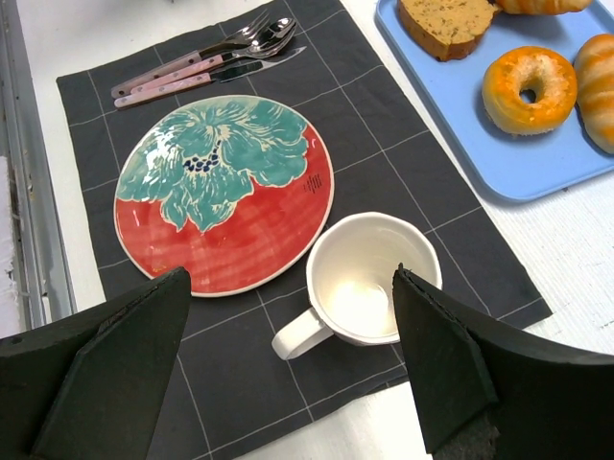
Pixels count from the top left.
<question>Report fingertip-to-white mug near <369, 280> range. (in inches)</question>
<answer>around 7.1 in</answer>
